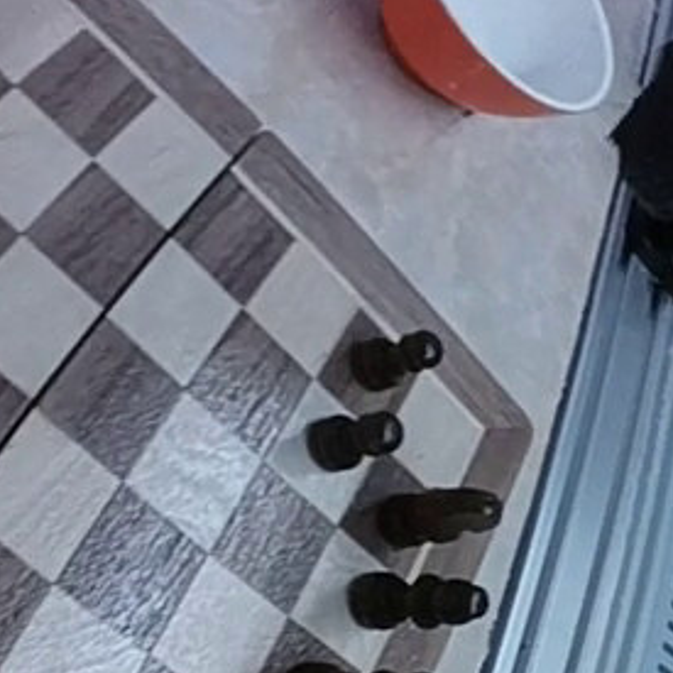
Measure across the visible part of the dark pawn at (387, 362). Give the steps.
Actual span ~ 2.7 cm
Edges: (354, 369), (441, 353)
Span in the image = sqrt((441 - 354)**2 + (369 - 353)**2) = 88 px
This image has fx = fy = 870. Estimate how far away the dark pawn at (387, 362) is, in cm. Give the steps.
Depth = focal length * actual span / span in the image = 870 * 2.7 / 88 = 26.7 cm
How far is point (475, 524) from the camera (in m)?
0.239
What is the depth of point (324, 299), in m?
0.256
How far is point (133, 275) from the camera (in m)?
0.215
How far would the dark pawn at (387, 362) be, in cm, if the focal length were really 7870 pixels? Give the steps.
Depth = focal length * actual span / span in the image = 7870 * 2.7 / 88 = 241.5 cm
